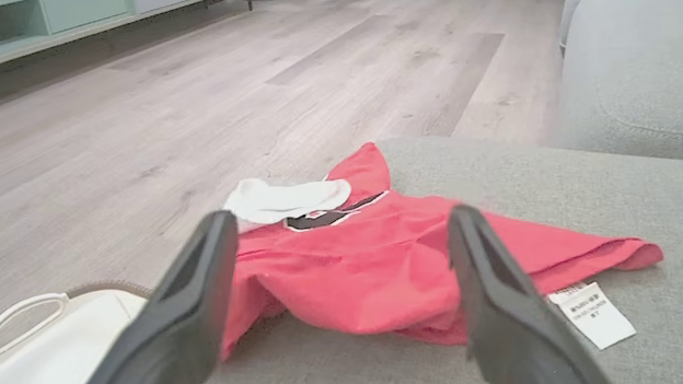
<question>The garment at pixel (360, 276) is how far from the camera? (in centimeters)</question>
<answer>29.8 cm</answer>
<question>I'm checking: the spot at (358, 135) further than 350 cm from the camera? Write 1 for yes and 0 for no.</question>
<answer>0</answer>
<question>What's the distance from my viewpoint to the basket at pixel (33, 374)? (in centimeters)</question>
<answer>65.4 cm</answer>
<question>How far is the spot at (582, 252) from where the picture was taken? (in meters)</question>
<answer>0.325 m</answer>
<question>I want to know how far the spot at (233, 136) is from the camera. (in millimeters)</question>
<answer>1483 mm</answer>
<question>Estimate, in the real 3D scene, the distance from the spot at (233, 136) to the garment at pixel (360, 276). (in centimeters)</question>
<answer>124.2 cm</answer>
